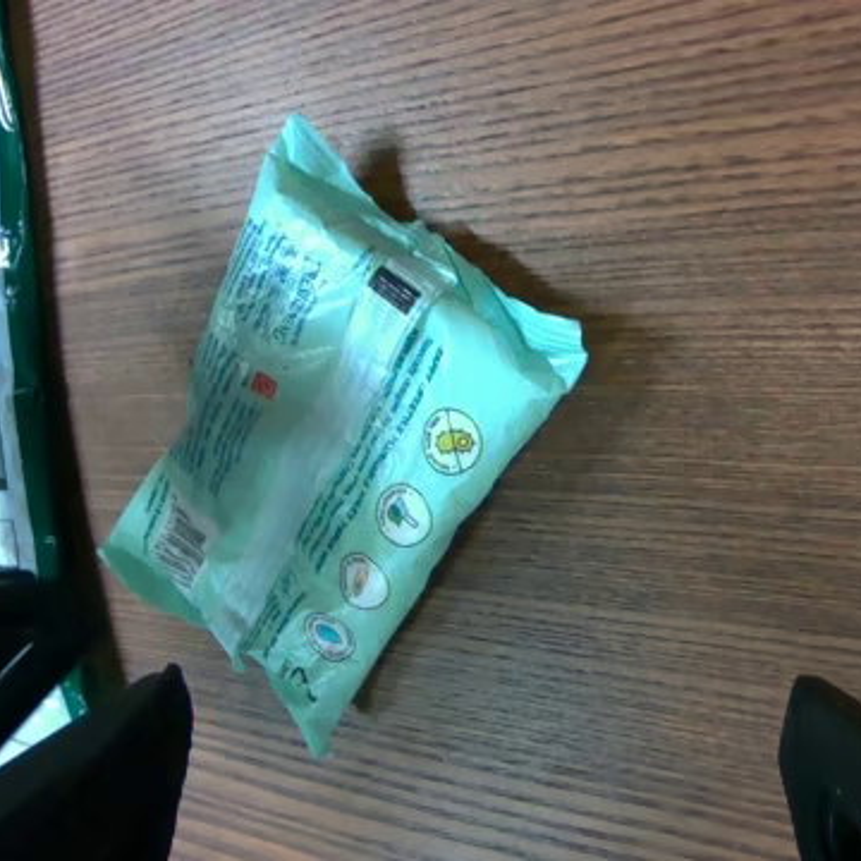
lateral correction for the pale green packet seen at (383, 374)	left
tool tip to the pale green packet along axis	6.9 centimetres
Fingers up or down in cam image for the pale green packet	up
